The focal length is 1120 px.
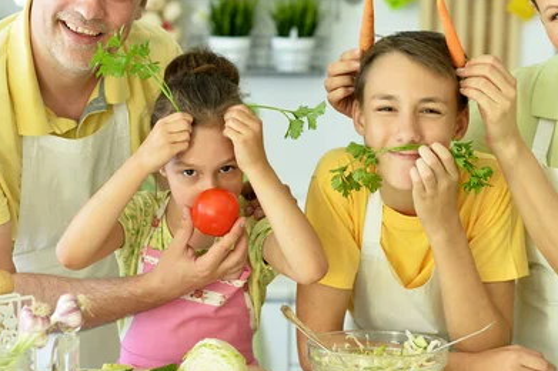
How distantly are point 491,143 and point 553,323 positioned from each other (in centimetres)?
46

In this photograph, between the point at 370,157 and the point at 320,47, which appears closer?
the point at 370,157

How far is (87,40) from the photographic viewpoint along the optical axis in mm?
2354

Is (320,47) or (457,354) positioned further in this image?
(320,47)

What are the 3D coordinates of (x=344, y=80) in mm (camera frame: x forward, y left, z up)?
(2368, -139, 223)

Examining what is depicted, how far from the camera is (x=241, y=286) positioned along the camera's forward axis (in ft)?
7.82

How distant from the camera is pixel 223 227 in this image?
2.15 meters

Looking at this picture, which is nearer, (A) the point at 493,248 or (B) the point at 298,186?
(A) the point at 493,248

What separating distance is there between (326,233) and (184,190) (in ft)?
0.98

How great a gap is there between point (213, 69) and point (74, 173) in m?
0.42

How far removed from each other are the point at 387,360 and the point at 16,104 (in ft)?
3.37

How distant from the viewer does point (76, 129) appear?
2.53m

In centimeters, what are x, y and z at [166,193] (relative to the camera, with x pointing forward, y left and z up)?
(247, 25, -2)

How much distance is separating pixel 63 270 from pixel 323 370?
893 mm

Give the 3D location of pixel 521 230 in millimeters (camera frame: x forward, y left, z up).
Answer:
(2276, -495, -92)

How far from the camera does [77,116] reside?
254cm

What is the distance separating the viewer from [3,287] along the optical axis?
1844 millimetres

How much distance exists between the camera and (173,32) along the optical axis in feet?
14.2

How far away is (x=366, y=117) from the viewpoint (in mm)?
2252

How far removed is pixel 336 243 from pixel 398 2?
7.39ft

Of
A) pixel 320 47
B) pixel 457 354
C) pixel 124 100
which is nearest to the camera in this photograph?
pixel 457 354

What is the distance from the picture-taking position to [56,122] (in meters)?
2.47

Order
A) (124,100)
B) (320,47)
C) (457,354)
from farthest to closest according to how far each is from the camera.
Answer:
1. (320,47)
2. (124,100)
3. (457,354)
